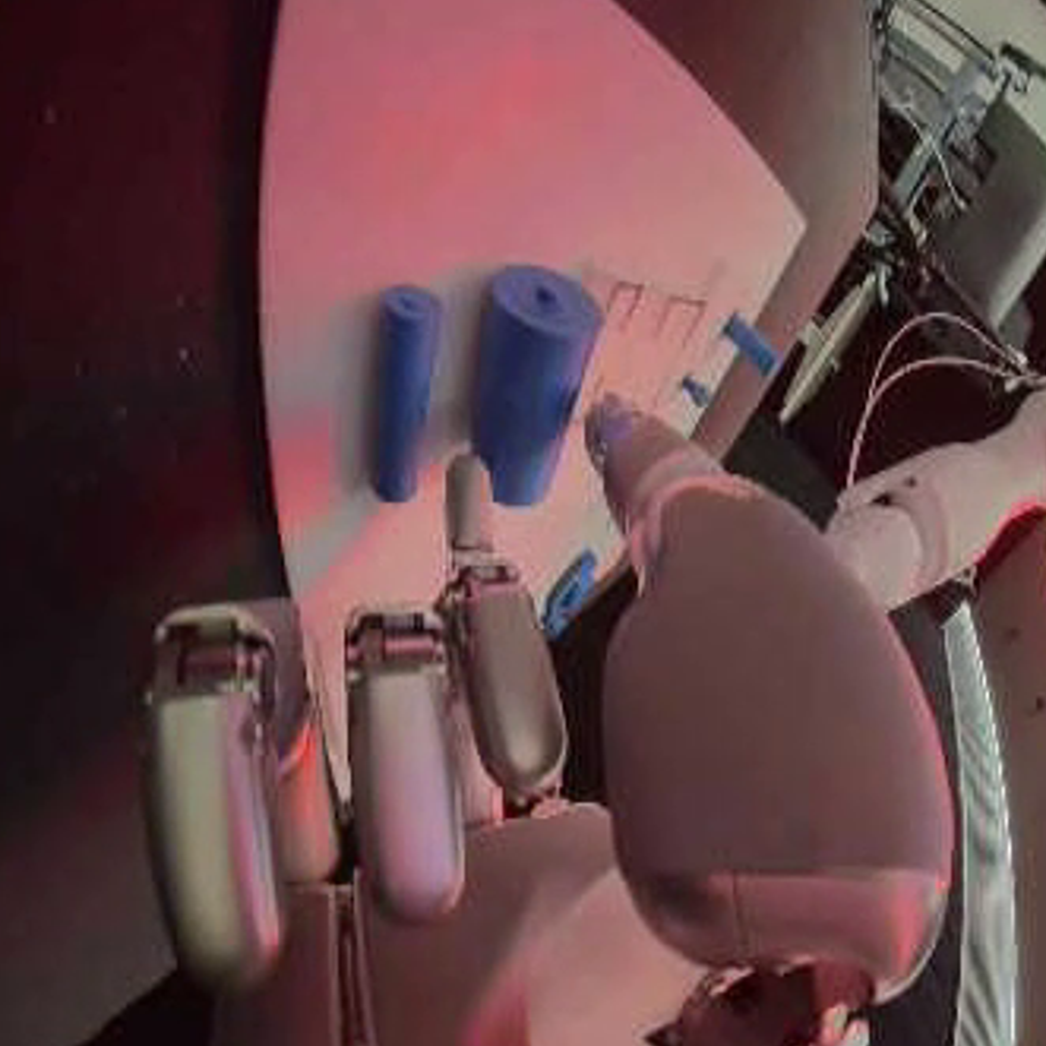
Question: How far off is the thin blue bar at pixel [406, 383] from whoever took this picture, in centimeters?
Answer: From where the picture was taken, the thin blue bar at pixel [406, 383] is about 9.3 cm away.

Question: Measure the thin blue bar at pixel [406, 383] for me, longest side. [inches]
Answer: The length of the thin blue bar at pixel [406, 383] is about 1.9 in.

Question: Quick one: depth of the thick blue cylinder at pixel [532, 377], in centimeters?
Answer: The z-distance from the camera to the thick blue cylinder at pixel [532, 377] is 10.7 cm.

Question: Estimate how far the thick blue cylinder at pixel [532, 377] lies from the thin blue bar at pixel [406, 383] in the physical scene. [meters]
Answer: The thin blue bar at pixel [406, 383] and the thick blue cylinder at pixel [532, 377] sit about 0.033 m from each other.

